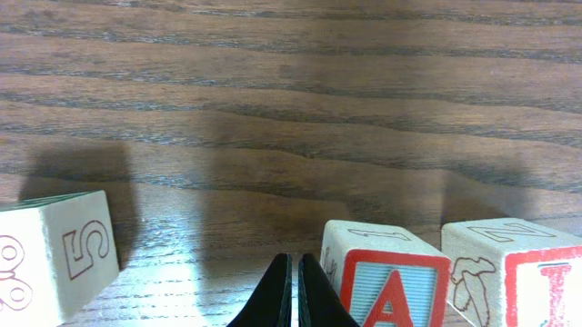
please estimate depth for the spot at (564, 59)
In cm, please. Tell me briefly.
The depth is 10.7 cm.
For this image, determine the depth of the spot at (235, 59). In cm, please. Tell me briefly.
Looks like 9.9 cm.
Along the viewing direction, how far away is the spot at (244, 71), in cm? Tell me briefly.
Roughly 9.9 cm from the viewpoint.
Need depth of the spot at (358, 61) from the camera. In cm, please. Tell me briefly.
Looks like 10.2 cm.
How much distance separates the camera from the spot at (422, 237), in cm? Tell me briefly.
The spot at (422, 237) sits about 10.8 cm away.
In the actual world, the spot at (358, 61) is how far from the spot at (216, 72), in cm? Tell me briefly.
About 4.8 cm apart.
